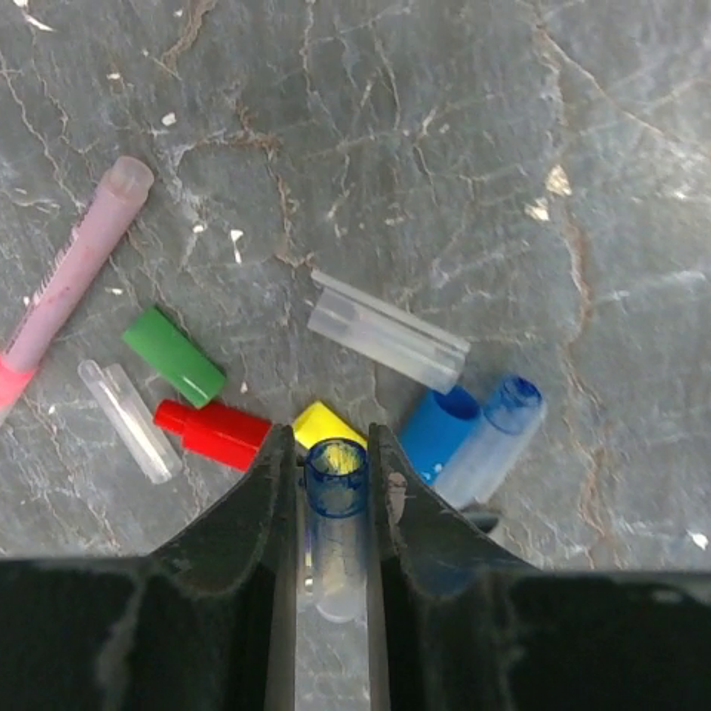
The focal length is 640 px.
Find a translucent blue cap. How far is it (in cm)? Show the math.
Position in the image: (514, 411)
Edges: (472, 431), (516, 460)
Apparent span = √((516 - 472)² + (460 - 431)²) = 53 px
Real span ≈ 1.4 cm
Distance = focal length · real span / apparent span = 640 · 1.4 / 53 = 16.9 cm
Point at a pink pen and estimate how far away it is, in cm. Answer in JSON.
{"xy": [126, 184], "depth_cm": 15.4}
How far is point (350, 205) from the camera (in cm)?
15.3
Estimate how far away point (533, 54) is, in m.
0.127
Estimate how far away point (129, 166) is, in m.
0.154
